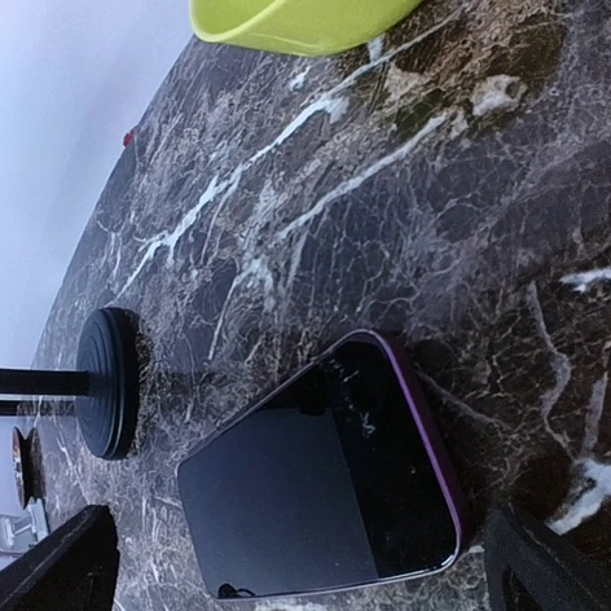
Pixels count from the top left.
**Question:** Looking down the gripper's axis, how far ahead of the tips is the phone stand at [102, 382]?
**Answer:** 16 cm

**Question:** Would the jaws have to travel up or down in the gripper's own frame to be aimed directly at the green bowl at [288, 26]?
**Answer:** up

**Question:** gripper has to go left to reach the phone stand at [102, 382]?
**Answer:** yes

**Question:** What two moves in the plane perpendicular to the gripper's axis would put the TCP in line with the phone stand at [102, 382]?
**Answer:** left by 13 cm; down by 7 cm

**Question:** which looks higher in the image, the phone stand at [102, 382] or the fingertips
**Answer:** the phone stand at [102, 382]

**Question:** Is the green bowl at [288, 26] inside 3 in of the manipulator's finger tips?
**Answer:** no

